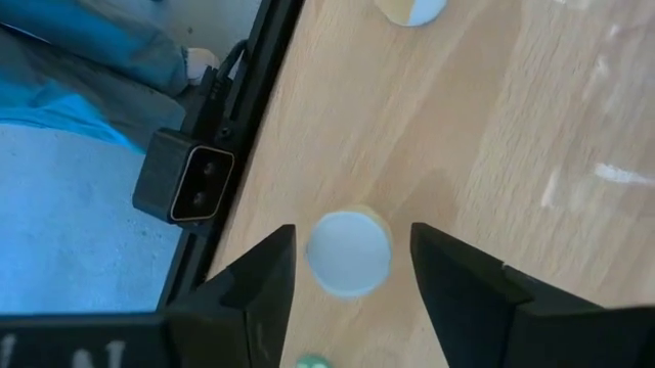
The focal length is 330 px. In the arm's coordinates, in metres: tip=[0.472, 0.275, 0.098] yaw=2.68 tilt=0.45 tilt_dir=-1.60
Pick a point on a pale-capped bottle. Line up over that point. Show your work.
Pale-capped bottle: at (349, 254)
Going straight down, the gripper lands at: (358, 240)
Gap right in the image ~ -0.002 m
Gap up in the image ~ -0.003 m
Image right, in the arm's axes = (cos(yaw), sin(yaw)) = (cos(2.68), sin(2.68)) = (-0.895, 0.445)
Image up, in the arm's axes = (-sin(yaw), cos(yaw)) = (-0.445, -0.895)
Move = gap right * image right + gap up * image up = -0.002 * (-0.895, 0.445) + (-0.003) * (-0.445, -0.895) = (0.003, 0.002) m
Goal = tip + move = (0.472, 0.275) + (0.003, 0.002) = (0.475, 0.277) m
Length of the move = sqrt(0.003**2 + 0.002**2) = 0.004 m
Lined up before the move (within 0.02 m)? 0.004 < 0.02, so yes
